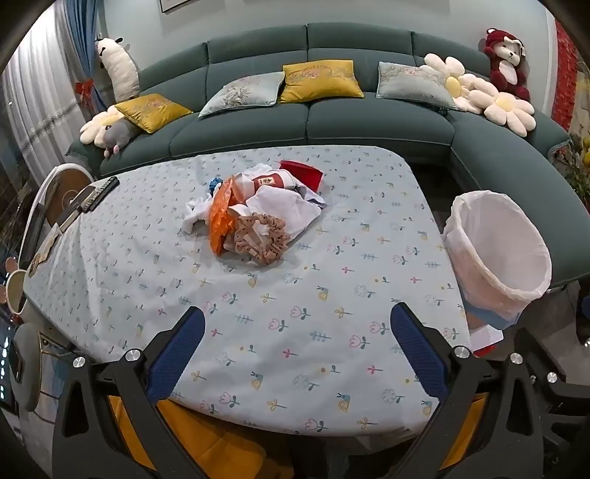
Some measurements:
Distance of the spot at [460, 243] from the lens? Use a full sentence.

The picture puts the spot at [460, 243] at a depth of 279 millimetres.

Distance of the spot at [417, 173] from the lens? Use a full sentence.

The picture puts the spot at [417, 173] at a depth of 1163 millimetres.

Distance of the spot at [206, 114] from the lens? Use a full sentence.

The picture puts the spot at [206, 114] at a depth of 1006 millimetres.

Distance of the spot at [453, 252] from the lens? Use a full sentence.

The picture puts the spot at [453, 252] at a depth of 293 millimetres.

Distance of the spot at [106, 262] from the lens? Use a full sentence.

The picture puts the spot at [106, 262] at a depth of 358 millimetres.

Distance of the spot at [269, 392] from the lens? Use a full sentence.

The picture puts the spot at [269, 392] at a depth of 204 millimetres.

